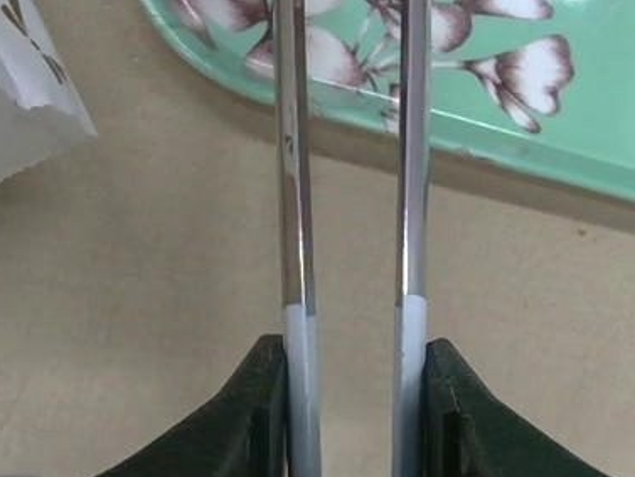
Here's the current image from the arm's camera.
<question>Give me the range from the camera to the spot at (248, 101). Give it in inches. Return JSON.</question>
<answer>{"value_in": 8.1}</answer>
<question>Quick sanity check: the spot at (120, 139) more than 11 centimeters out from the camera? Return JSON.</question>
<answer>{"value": true}</answer>
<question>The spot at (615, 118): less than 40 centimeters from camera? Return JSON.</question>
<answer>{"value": true}</answer>
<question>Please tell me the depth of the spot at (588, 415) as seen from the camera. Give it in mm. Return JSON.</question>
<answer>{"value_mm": 236}</answer>
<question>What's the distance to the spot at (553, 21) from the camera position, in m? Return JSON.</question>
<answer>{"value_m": 0.218}</answer>
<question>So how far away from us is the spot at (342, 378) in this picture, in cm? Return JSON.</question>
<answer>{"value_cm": 21.6}</answer>
